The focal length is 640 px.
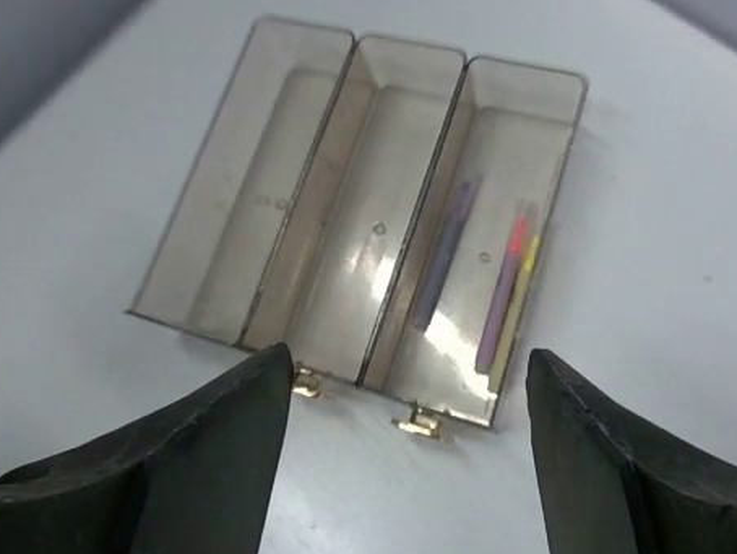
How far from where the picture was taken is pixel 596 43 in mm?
458

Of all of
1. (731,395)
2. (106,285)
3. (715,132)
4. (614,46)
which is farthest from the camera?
(106,285)

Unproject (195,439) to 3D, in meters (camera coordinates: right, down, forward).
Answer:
(-0.025, 0.023, 0.094)

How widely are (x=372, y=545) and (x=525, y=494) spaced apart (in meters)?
0.102

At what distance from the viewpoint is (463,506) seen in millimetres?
394

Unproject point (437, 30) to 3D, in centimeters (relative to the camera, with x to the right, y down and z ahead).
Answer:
(5.4, -19.3, 49.5)

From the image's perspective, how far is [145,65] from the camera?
1.829 ft

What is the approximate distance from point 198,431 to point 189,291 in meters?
0.405

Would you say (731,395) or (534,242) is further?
(534,242)

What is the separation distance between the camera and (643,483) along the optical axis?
69mm

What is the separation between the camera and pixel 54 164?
552mm

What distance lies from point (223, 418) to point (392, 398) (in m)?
0.320

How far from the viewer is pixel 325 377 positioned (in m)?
0.409

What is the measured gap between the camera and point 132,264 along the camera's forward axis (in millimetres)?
506

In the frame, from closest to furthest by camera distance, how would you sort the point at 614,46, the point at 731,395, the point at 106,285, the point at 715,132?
1. the point at 731,395
2. the point at 715,132
3. the point at 614,46
4. the point at 106,285

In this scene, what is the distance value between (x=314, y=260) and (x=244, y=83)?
16.5 centimetres

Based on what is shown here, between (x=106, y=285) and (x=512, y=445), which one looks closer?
(x=512, y=445)

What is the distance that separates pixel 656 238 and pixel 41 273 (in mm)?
463

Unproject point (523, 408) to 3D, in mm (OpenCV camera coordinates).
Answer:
(99, 84, 400)

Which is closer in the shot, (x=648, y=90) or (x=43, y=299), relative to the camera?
(x=648, y=90)

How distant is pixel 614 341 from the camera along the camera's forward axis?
397 millimetres

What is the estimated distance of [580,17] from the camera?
0.467 m

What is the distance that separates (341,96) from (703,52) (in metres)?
0.260
